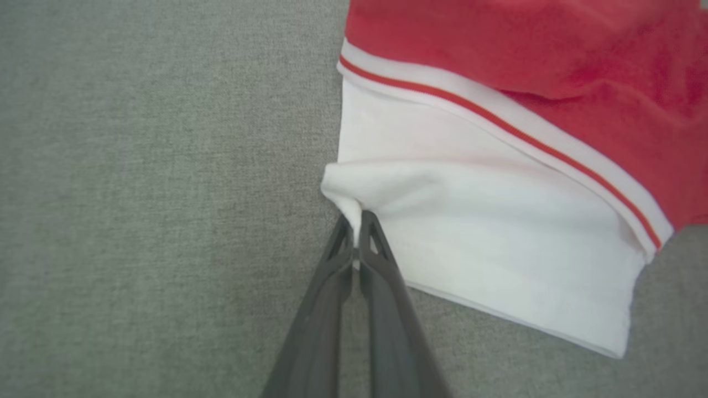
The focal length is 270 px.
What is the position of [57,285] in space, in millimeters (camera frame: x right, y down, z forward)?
(-100, 33, 87)

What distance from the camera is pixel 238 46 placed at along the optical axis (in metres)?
0.128

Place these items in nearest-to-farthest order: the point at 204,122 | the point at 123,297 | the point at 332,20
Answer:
the point at 123,297
the point at 204,122
the point at 332,20

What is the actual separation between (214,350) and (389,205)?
0.246 ft

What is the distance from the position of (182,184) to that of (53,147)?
0.060 meters

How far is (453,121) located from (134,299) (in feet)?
0.453

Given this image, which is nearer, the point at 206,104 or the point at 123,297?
the point at 123,297

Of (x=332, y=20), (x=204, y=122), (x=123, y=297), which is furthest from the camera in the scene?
(x=332, y=20)

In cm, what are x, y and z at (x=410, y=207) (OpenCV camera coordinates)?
(2.2, 0.6, 10.0)

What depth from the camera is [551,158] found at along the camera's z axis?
110mm

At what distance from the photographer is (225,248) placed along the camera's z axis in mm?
94

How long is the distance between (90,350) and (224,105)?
0.322 ft

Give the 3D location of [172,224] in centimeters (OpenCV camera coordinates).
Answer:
(-6.4, 1.2, 9.6)

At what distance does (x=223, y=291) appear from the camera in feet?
0.295

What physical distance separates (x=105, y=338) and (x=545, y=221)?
0.158 m

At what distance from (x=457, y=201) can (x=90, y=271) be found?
13.1 cm

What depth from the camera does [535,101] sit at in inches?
4.44

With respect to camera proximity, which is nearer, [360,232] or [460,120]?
[360,232]

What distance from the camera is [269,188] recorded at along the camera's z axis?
10.2cm

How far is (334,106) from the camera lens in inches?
4.61

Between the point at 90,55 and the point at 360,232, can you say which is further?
the point at 90,55

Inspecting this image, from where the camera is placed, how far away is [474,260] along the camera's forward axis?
99 mm

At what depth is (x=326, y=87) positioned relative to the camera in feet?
0.396
